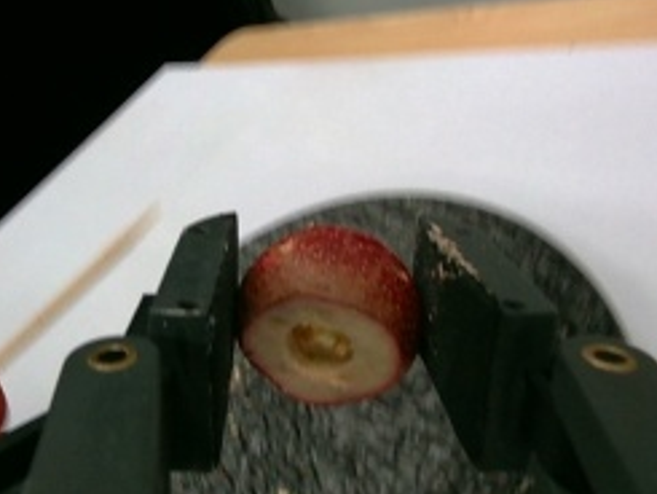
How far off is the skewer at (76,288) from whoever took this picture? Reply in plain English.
That's 383 millimetres.
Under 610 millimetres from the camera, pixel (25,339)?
Yep
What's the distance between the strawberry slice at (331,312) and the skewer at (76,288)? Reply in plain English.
roughly 336 millimetres
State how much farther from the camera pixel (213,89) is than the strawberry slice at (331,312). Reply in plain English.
Estimated 422 millimetres.
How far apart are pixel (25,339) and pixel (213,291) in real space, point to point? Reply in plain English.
My estimate is 343 millimetres.
